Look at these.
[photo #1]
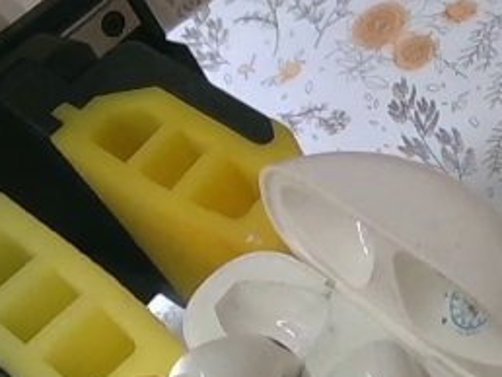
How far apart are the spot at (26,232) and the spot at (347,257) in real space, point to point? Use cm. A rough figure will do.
5
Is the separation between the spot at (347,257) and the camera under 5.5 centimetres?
No.
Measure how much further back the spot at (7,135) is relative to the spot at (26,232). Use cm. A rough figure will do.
3
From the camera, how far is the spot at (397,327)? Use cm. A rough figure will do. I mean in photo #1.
10
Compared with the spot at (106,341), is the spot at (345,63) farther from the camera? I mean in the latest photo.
Yes.
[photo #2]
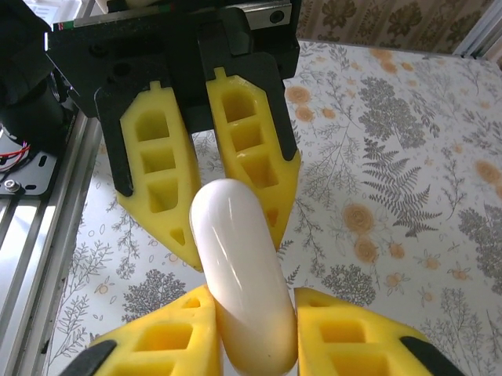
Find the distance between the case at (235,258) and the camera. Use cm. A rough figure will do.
8
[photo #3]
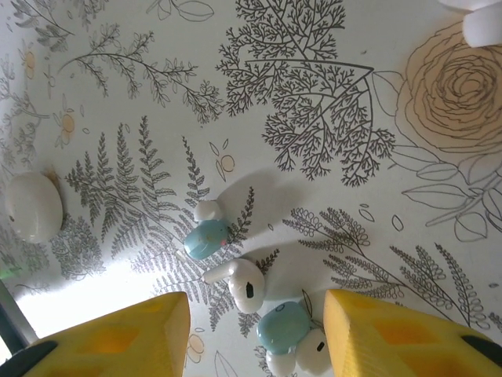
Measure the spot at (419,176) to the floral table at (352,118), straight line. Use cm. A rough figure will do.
3
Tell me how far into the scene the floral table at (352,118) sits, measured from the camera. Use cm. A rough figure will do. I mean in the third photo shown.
11
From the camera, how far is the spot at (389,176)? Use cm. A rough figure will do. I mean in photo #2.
42
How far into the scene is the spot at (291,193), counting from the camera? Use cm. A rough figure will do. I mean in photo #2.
11
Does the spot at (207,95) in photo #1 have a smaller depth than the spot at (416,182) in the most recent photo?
No.
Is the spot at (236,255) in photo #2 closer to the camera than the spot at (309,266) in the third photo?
Yes.
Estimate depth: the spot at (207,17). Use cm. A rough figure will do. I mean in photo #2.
11
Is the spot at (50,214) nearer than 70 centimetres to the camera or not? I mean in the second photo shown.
Yes.
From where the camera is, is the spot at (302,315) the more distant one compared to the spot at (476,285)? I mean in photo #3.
Yes.
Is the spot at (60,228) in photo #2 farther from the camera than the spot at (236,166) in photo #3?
Yes.
